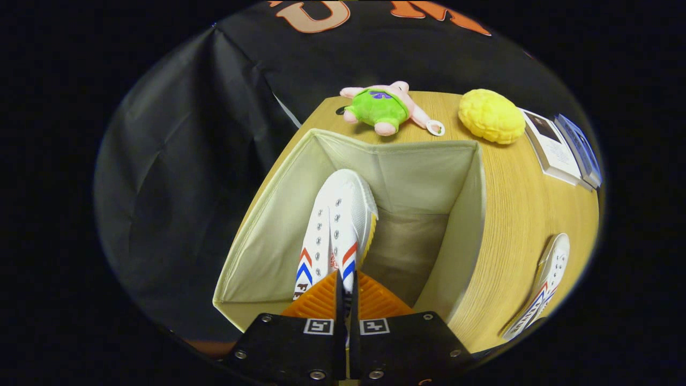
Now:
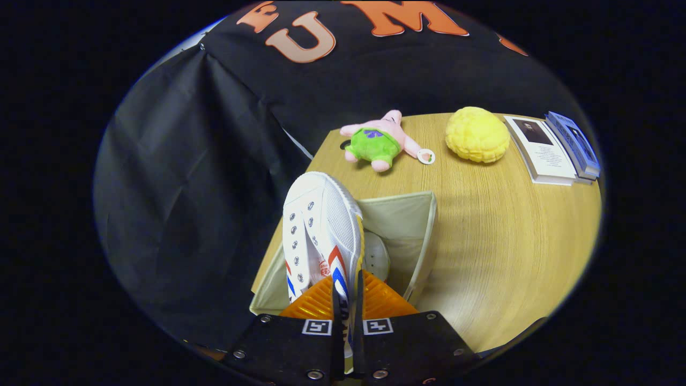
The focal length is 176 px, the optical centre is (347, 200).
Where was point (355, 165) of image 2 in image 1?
[353, 129]
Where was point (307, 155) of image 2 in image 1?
[294, 122]
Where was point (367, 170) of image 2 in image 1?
[367, 135]
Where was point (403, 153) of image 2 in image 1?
[409, 121]
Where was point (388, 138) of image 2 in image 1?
[397, 101]
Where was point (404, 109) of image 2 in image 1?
[410, 84]
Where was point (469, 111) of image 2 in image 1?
[485, 92]
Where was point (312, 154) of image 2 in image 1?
[300, 121]
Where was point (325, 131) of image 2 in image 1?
[320, 98]
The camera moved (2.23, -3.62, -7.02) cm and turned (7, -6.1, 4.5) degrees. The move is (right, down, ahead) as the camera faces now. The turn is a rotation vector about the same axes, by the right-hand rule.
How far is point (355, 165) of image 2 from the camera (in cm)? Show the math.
Same point in image 1: (353, 129)
Lens distortion: too large to triangulate
Estimated depth ≈ 52.2 cm
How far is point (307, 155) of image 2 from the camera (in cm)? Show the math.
Same point in image 1: (294, 122)
Lens distortion: too large to triangulate
Estimated depth ≈ 101.6 cm
